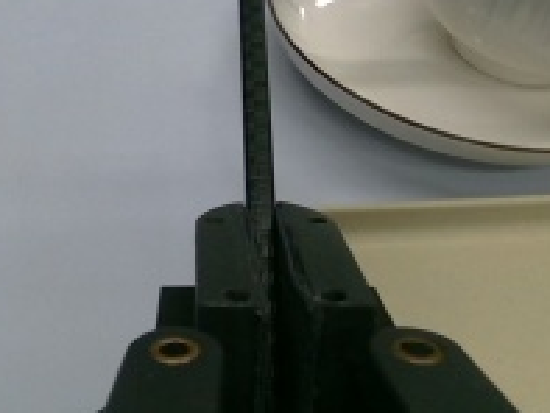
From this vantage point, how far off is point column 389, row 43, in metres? 0.289 metres
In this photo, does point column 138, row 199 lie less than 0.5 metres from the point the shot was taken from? yes
